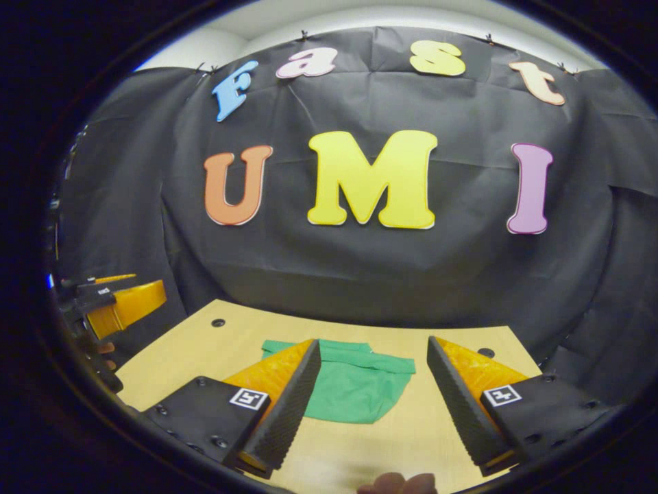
The front-to-back separation from point (527, 238) back to point (207, 194) is 28.1cm.
As the crow flies, point (360, 275) to point (527, 238) is 53.1cm.
In camera coordinates, point (503, 211) has a depth of 46.6cm.
Point (213, 161) sits 70.6cm from the camera.
Point (494, 120) is at a depth of 42.3cm.
As the crow flies, point (213, 161) to point (494, 120) is 98.2cm.
